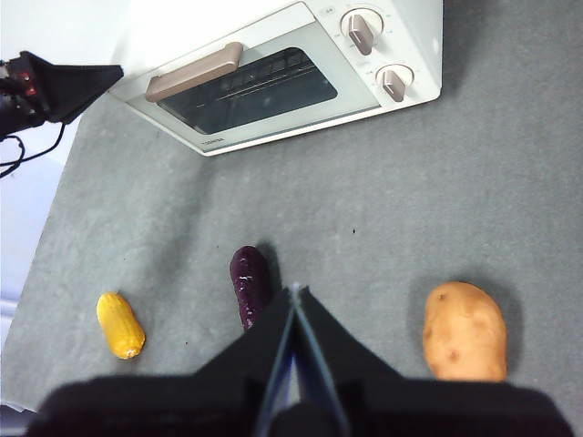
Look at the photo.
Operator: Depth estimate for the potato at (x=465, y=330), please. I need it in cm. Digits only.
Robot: 32.3
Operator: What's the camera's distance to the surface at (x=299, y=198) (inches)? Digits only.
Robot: 21.2
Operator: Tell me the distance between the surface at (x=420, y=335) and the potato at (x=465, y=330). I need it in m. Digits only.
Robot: 0.077
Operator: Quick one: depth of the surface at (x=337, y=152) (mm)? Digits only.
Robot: 529
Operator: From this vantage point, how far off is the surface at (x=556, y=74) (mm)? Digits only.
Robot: 408
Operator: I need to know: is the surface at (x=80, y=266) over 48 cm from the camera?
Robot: Yes
